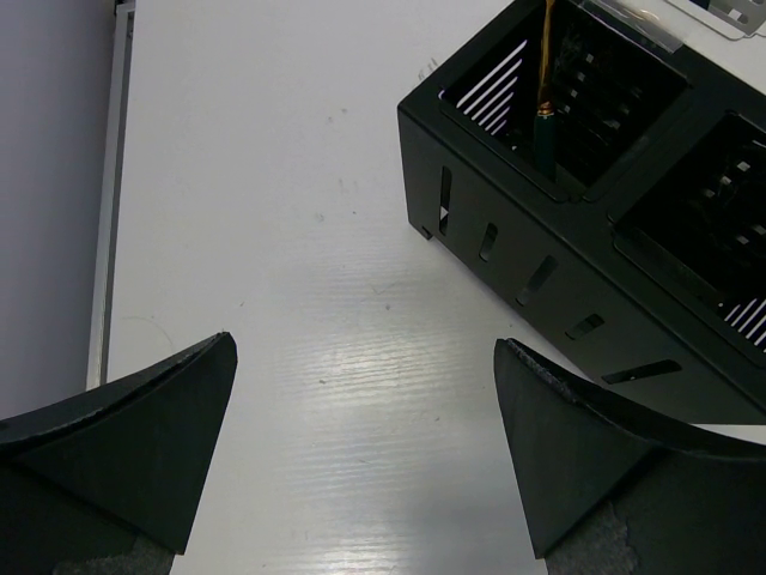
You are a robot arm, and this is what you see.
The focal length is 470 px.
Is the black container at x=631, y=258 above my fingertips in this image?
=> yes
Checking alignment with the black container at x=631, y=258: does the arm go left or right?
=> right
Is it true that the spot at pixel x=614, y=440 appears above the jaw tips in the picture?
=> no
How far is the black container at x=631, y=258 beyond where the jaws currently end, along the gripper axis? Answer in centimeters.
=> about 4.2cm
